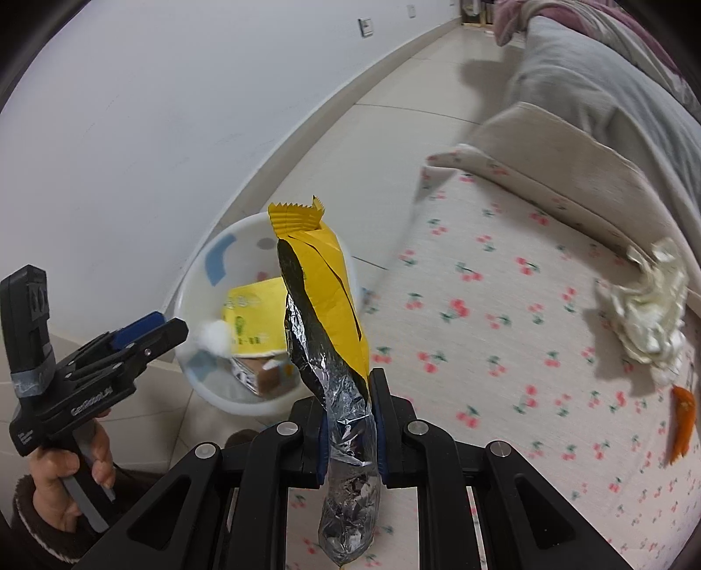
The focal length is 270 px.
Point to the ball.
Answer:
(216, 336)

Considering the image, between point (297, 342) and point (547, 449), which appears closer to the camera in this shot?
point (297, 342)

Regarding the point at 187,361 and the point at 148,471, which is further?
the point at 148,471

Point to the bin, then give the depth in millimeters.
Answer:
(193, 290), 249 millimeters

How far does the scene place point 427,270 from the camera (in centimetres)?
17.7

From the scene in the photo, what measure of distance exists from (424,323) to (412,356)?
0.02 meters

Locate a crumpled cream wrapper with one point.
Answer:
(649,316)

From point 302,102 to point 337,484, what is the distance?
86.8 centimetres

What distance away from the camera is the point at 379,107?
0.74m

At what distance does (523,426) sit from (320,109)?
2.982 feet

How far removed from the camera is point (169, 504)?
0.139 feet

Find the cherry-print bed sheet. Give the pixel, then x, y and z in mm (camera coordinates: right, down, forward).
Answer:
(504, 351), at (97, 27, 151)

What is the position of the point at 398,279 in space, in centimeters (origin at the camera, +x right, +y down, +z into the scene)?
(3.1, -1.9, 17.9)

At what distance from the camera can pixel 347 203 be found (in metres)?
0.62

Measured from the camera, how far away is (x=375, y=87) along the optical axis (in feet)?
2.65

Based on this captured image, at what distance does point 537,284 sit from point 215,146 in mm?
658

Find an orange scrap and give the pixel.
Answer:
(684, 419)

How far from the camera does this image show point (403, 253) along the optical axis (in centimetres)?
18.5

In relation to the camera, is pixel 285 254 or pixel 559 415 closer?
pixel 285 254

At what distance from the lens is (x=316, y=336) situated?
90 mm

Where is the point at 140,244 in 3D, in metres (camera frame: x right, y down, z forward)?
(-0.450, -0.138, 0.436)

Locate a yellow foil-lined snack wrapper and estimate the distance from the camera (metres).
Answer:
[327,303], 0.091 metres

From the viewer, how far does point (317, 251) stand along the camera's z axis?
9.3 cm
